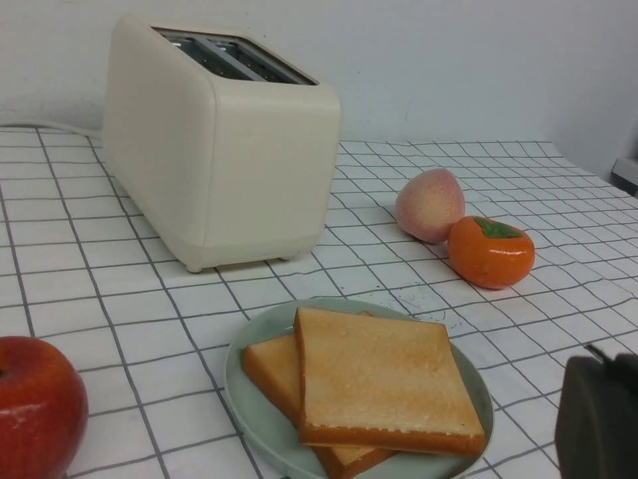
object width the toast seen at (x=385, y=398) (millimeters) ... 113
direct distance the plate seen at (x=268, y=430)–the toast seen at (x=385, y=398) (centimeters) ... 7.5
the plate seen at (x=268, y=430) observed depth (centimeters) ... 36.7
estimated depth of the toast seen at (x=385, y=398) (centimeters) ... 37.6
